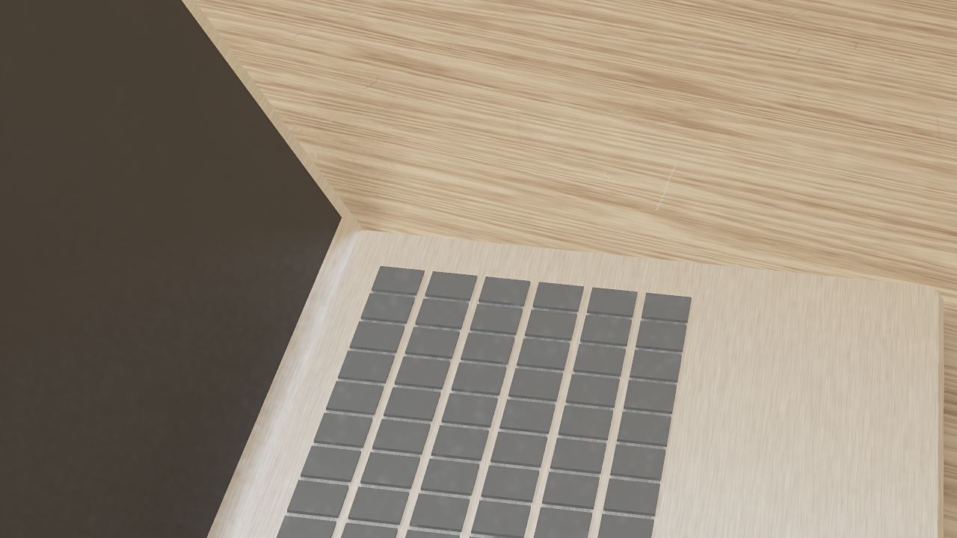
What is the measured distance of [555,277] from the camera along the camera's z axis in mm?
893

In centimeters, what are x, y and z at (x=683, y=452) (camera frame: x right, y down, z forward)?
(6.5, 5.8, 80.2)

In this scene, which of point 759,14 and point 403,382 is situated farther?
point 759,14

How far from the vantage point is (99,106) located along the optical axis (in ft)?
2.616

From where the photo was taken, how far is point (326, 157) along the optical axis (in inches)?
39.07

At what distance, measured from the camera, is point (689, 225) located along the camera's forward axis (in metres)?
0.952

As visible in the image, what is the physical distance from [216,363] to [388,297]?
0.335 ft

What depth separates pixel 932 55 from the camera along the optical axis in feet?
3.555

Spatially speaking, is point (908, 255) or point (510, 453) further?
point (908, 255)

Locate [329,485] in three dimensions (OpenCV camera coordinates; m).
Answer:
(-0.046, 0.067, 0.780)

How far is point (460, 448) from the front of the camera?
2.621ft

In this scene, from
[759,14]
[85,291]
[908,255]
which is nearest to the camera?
[85,291]

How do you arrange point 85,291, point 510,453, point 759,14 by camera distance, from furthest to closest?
point 759,14, point 510,453, point 85,291

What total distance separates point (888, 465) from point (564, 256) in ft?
0.529

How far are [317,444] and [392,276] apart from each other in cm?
10.6

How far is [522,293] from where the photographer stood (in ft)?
2.893

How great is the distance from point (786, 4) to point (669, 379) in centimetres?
33.7

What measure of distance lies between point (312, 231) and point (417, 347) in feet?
0.216

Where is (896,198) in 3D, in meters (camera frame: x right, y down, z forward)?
(0.161, -0.027, 0.974)

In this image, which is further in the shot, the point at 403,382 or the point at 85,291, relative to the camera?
the point at 403,382

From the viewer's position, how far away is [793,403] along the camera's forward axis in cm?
82.7

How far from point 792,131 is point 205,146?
280 mm

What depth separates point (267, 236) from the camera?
85.6 centimetres
